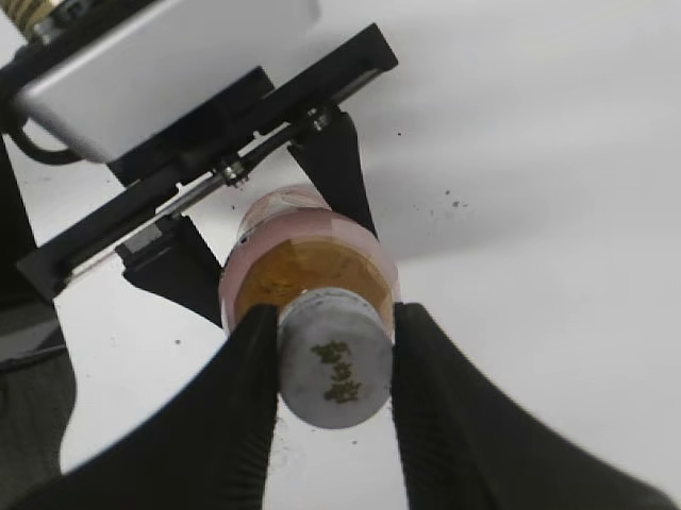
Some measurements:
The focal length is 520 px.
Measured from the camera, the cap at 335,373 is 12 centimetres away.
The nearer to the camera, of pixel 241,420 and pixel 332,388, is pixel 241,420.
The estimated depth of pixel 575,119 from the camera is 35 centimetres.
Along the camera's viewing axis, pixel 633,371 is 38 centimetres out.
